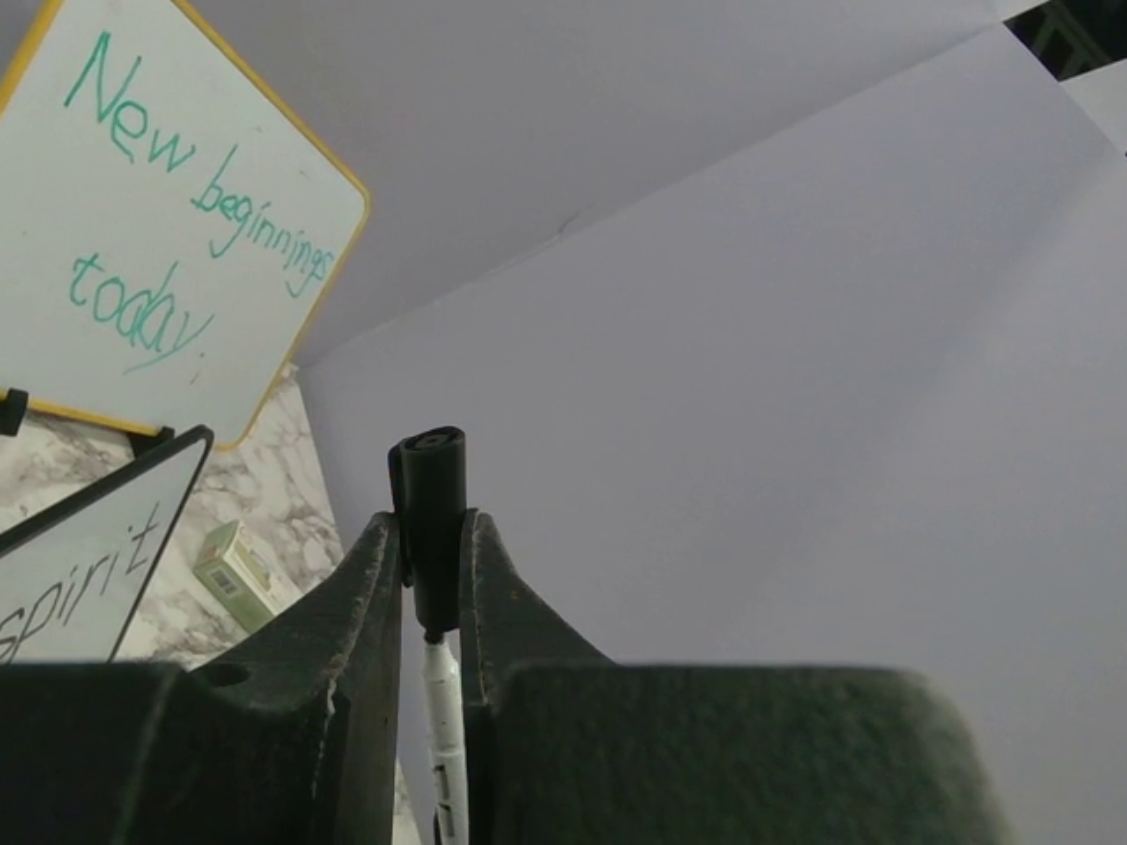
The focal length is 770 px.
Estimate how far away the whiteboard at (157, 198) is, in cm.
52.8
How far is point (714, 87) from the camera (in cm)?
80.3
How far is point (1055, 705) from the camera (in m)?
0.680
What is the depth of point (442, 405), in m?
0.971
